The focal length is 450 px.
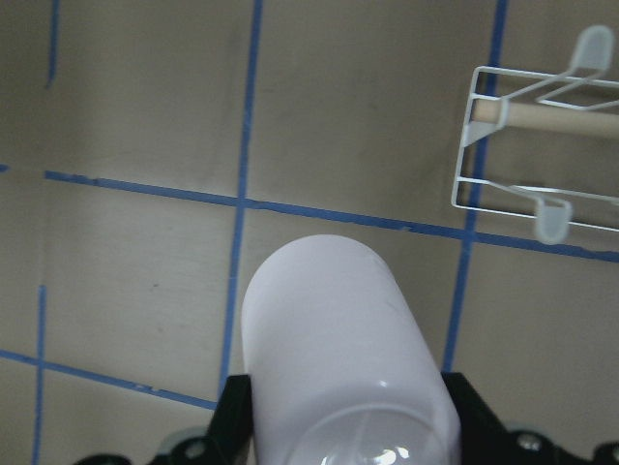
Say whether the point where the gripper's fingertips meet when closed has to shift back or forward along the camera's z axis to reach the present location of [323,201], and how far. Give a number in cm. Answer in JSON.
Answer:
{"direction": "forward", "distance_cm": 30.9}

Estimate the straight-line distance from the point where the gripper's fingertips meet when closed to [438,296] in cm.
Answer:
31.6

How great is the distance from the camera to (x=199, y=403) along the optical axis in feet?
1.718

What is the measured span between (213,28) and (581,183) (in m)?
0.397

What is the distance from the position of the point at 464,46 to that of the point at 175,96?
0.302 m

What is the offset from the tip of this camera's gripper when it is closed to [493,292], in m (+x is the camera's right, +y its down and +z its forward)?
(0.167, 0.001, 0.281)

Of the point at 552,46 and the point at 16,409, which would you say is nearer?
the point at 552,46

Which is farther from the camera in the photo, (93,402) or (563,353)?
(93,402)

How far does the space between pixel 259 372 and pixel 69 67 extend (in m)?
0.520

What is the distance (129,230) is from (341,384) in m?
0.466

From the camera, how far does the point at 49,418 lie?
22.58 inches

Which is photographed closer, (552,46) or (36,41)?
(552,46)

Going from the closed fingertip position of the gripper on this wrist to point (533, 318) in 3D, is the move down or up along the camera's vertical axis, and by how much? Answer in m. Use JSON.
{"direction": "down", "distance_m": 0.025}

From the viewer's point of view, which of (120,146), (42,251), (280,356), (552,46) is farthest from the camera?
(42,251)

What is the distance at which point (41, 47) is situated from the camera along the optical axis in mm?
521

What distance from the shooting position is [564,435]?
44.0cm

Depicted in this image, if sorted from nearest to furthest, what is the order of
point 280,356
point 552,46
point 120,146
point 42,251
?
point 280,356 < point 552,46 < point 120,146 < point 42,251

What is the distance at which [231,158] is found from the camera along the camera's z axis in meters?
0.486

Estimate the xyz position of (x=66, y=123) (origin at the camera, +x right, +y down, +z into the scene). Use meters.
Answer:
(-0.287, -0.127, 0.525)

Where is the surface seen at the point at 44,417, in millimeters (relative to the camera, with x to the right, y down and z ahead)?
(-344, 237, 576)

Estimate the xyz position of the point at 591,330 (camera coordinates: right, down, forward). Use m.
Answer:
(0.266, 0.093, 0.426)

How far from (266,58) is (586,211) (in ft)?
1.134

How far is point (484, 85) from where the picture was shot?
1.389 feet

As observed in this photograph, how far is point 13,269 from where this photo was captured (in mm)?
562

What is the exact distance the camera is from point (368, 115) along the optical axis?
1.478 ft

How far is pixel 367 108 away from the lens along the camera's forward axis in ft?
1.477

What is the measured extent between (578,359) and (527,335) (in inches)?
2.03
